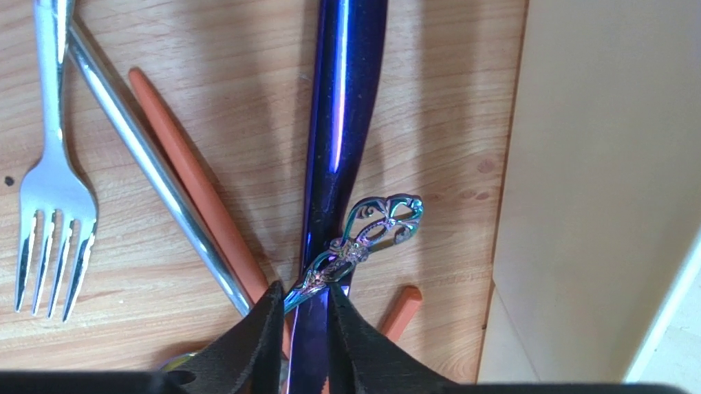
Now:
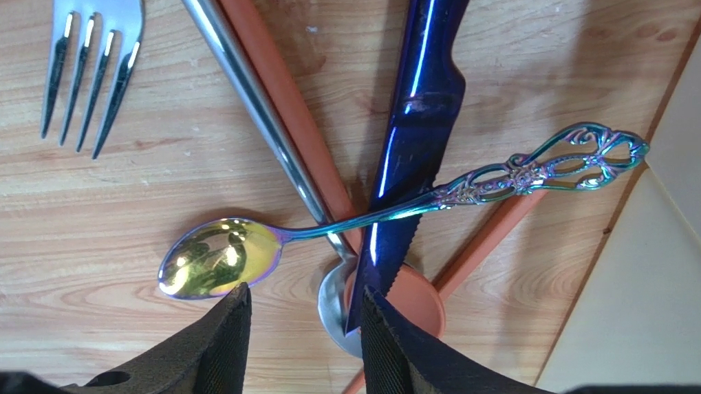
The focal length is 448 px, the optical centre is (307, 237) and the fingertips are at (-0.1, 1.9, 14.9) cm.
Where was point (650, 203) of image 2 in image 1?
[502, 314]
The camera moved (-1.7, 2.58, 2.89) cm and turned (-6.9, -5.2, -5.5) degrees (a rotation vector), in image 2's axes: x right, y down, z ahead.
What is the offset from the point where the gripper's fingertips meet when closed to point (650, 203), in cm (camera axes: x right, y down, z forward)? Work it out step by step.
Match in image 1: (502, 314)
Lens distortion: small
With the camera's turn undone = (502, 314) rotated by (6.9, 5.2, 5.5) degrees = (543, 282)
Disparity in x = 543 - 650 = -107 px
Pixels from centre = 543 - 307 = 236 px
Depth = (focal length * move right - pixels from centre * move ahead) / disparity = (448 * (-1.7) - 236 * 2.89) / (-107) = (-761.6 - 682.04) / (-107) = -1443.64 / (-107) = 13.5 cm
Right of the camera ~ 10.5 cm
Down from the camera ~ -1.0 cm
Offset = (right, down, depth) - fingertips = (10.5, -1.0, 13.5) - (-0.1, 1.9, 14.9) = (10.6, -2.9, -1.4) cm
Would the fingertips close on that exact spot? no
